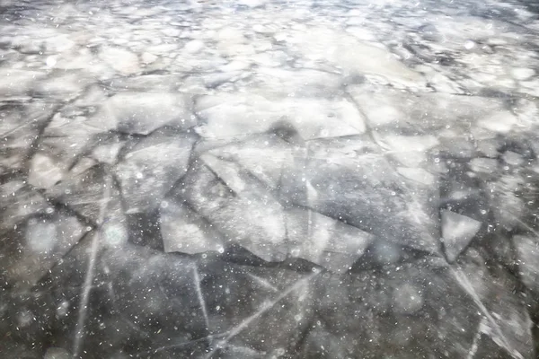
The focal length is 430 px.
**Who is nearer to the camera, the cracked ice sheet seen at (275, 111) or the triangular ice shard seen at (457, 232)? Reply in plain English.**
For the cracked ice sheet seen at (275, 111) versus the triangular ice shard seen at (457, 232), closer to the camera is the triangular ice shard.

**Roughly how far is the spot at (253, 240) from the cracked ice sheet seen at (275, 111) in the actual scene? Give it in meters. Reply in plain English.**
Taking depth into account, the spot at (253, 240) and the cracked ice sheet seen at (275, 111) are 1.36 meters apart.

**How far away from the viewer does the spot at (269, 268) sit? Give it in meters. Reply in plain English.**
The range from the camera to the spot at (269, 268) is 2.41 meters.

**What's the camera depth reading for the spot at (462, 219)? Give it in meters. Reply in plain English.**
Looking through the camera, the spot at (462, 219) is about 2.66 meters away.

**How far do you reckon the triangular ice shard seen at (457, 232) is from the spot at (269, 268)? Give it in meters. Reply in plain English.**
The distance of the triangular ice shard seen at (457, 232) from the spot at (269, 268) is about 1.16 meters.

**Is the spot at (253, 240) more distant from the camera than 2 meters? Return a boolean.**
True

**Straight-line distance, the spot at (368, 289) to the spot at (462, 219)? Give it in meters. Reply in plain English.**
The spot at (368, 289) and the spot at (462, 219) sit about 0.81 meters from each other.

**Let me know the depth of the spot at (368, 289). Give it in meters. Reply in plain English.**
Measured from the camera, the spot at (368, 289) is 2.33 meters away.

